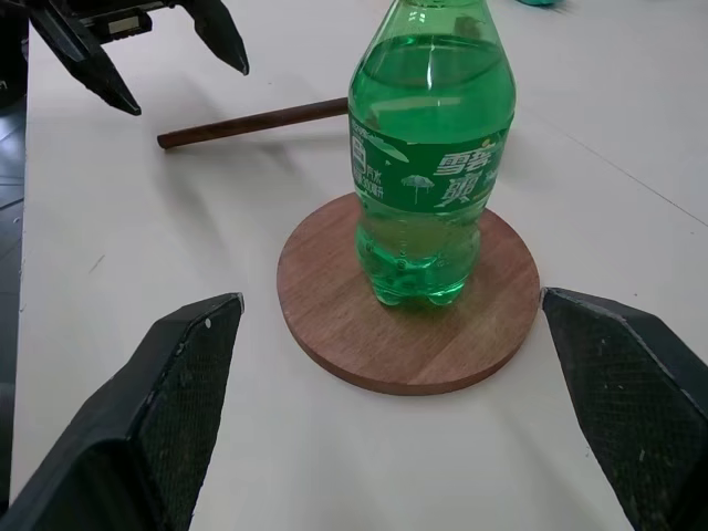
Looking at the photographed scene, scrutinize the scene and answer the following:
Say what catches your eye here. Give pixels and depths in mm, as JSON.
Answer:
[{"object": "bottle", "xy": [429, 166], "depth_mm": 148}]

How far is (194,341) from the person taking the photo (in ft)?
0.241

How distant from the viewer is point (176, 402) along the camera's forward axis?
0.218 feet

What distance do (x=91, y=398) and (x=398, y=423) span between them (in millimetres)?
153

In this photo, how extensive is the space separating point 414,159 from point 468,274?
8.7cm

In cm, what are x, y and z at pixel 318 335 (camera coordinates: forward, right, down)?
(21.4, -1.5, 3.4)

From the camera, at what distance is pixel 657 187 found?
28.7 cm

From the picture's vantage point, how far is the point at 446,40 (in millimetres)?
134

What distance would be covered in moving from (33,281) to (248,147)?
16.5 centimetres

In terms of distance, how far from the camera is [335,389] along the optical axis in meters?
0.205

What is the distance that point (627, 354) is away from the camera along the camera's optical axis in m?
0.070

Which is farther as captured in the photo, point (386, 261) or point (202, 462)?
point (386, 261)

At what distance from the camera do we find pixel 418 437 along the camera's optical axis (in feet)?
0.619

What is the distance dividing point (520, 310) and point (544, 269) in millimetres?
40

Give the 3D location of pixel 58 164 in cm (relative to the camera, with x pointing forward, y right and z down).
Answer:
(32.7, -22.0, -7.7)

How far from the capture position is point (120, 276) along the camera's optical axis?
0.254 metres

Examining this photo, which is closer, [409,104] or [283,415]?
[409,104]

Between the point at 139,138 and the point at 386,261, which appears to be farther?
the point at 139,138
